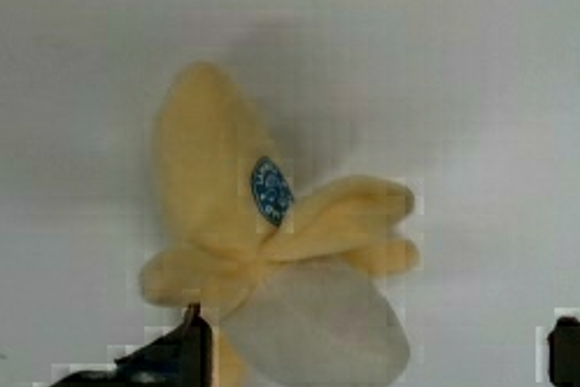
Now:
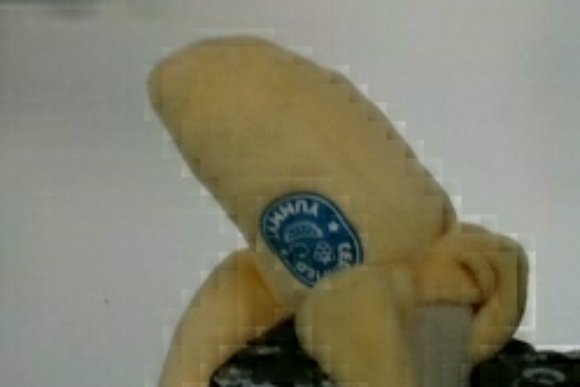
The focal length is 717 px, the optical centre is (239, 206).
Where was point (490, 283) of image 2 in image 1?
moved
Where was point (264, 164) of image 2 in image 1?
moved
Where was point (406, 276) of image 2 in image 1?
moved
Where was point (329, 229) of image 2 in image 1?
moved
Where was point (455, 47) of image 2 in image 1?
out of view
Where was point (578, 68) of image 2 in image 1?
out of view
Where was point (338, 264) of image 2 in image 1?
moved
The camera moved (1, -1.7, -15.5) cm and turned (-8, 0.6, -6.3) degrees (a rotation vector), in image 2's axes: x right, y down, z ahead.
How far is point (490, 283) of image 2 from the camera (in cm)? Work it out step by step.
Same point in image 1: it moved, so can't triangulate
Depth by eye: about 14.9 cm
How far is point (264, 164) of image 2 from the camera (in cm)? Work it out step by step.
Same point in image 1: it moved, so can't triangulate
Depth by eye: about 16.1 cm
